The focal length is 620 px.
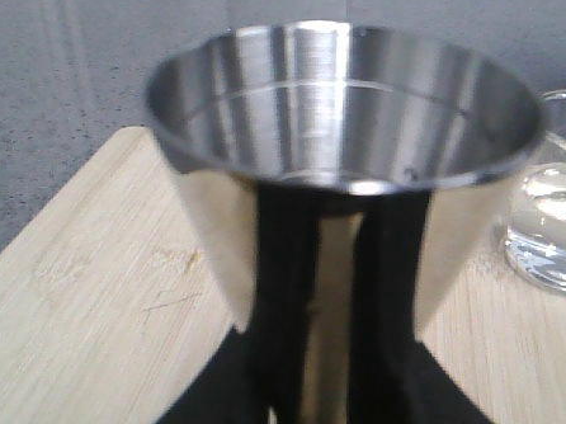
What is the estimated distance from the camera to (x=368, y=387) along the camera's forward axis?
8.3cm

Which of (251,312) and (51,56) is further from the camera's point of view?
(51,56)

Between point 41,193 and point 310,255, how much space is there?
28.4 centimetres

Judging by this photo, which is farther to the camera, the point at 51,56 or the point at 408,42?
the point at 51,56

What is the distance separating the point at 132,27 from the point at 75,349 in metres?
0.379

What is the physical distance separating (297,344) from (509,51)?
46.6cm

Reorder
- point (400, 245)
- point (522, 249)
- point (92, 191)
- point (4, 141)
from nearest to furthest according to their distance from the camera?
point (400, 245) → point (522, 249) → point (92, 191) → point (4, 141)

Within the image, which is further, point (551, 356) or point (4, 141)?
point (4, 141)

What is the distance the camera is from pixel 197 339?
21.2 centimetres

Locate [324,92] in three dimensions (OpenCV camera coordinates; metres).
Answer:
(0.006, -0.019, 0.095)

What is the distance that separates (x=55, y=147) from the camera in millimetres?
356

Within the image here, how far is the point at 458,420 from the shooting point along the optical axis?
74 millimetres

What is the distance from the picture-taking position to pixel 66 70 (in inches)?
17.68

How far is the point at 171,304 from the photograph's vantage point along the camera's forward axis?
22.6 centimetres

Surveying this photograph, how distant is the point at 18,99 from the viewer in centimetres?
40.9

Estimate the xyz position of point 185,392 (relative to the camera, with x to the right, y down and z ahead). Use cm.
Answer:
(-1.2, 2.2, 8.0)

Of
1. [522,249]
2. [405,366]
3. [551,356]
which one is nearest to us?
[405,366]

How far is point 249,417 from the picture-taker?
0.083 metres

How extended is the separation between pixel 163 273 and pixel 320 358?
0.170 m

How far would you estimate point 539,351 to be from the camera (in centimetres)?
20.3

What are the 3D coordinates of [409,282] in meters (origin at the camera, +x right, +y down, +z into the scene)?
(0.014, 0.008, 0.067)
